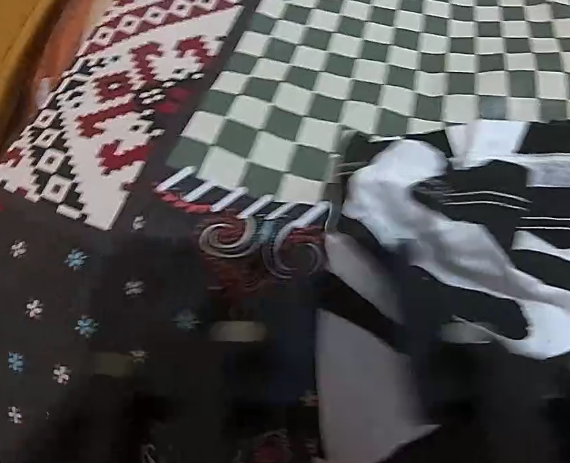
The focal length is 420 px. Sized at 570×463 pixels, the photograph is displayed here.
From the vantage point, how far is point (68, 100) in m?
0.163

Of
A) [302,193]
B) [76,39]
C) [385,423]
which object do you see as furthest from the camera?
[76,39]

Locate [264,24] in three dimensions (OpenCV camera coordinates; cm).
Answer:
(-1.3, -10.4, 19.5)

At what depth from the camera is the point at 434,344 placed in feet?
0.286

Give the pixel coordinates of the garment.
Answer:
[556, 254]

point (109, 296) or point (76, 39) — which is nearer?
point (109, 296)

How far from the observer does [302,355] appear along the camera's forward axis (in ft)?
0.428

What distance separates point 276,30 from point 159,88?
0.069 m

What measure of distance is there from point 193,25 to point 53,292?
0.462 feet

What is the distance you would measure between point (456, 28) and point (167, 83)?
0.506 ft

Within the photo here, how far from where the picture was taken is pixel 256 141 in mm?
162

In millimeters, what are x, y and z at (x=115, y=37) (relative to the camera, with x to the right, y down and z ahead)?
(-87, -89, 178)

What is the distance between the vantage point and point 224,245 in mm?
139

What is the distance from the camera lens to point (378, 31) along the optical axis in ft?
0.644

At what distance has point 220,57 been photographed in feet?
0.607

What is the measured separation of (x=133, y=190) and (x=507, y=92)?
0.542 ft

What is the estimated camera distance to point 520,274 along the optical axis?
0.095 meters

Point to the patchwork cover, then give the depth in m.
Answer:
[386,36], 0.195 m

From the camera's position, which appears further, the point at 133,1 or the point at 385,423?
the point at 133,1
